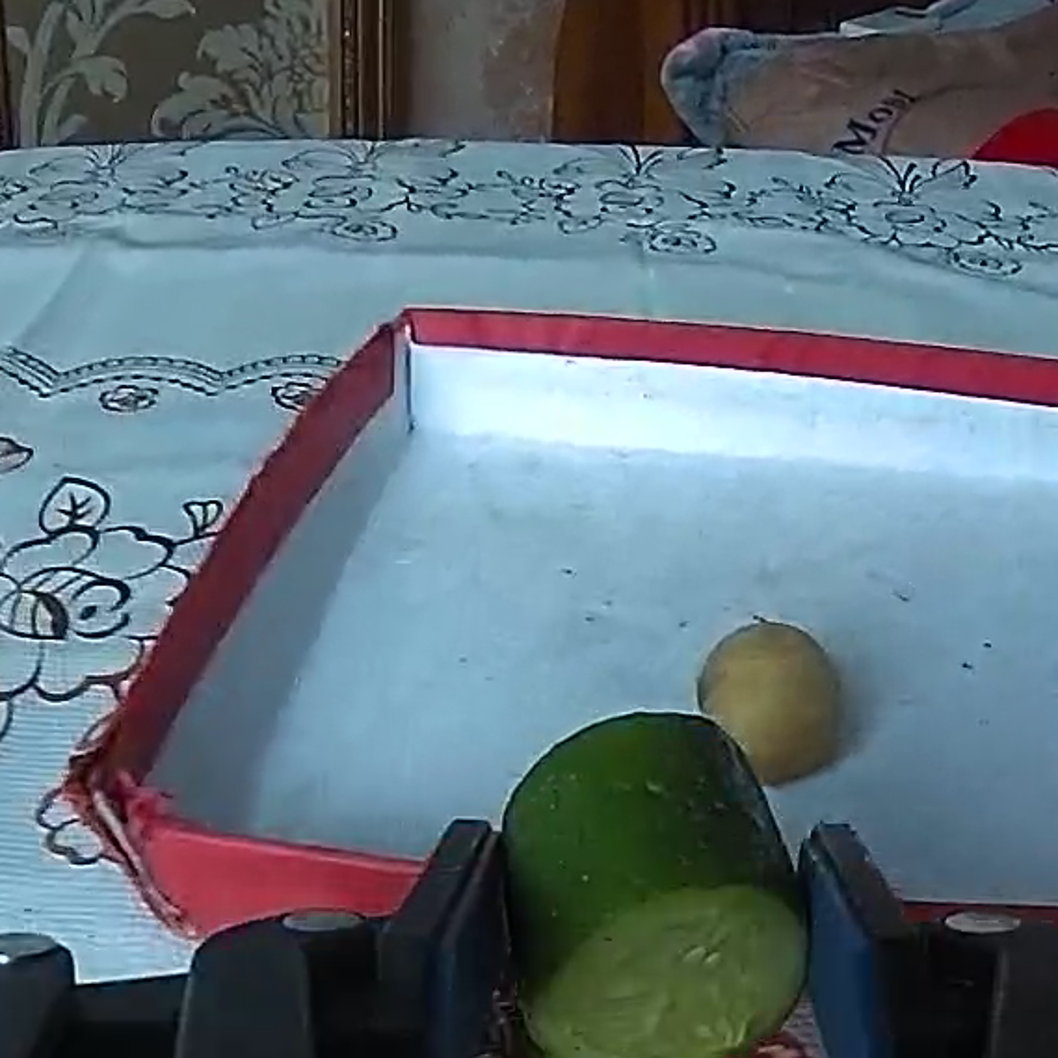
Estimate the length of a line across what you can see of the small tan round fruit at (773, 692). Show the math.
Real span ~ 3.0 cm
Endpoints: (725, 636), (830, 759)
Span in the image = sqrt((830 - 725)**2 + (759 - 636)**2) = 162 px
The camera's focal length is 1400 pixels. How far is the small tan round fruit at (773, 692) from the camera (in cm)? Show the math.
Distance from the camera = focal length * real span / span in the image = 1400 * 3.0 / 162 = 25.9 cm
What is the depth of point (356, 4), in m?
1.042
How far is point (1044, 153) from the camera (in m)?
1.082
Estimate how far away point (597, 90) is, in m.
1.246
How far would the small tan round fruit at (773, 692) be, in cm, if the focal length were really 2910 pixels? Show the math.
Distance from the camera = focal length * real span / span in the image = 2910 * 3.0 / 162 = 53.9 cm
